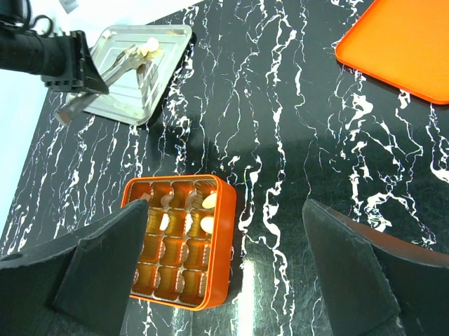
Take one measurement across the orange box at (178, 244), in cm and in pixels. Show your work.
Real size ~ 18.5 cm
Endpoints: (178, 176), (178, 306)
Apparent size = 306 - 176 = 130 px
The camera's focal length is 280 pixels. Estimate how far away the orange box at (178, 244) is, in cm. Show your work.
Depth = focal length * real size / apparent size = 280 * 18.5 / 130 = 39.8 cm
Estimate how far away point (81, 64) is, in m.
0.458
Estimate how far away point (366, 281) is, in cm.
8.3
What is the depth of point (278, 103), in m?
0.457
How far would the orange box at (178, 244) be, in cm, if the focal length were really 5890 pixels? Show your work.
Depth = focal length * real size / apparent size = 5890 * 18.5 / 130 = 838.2 cm
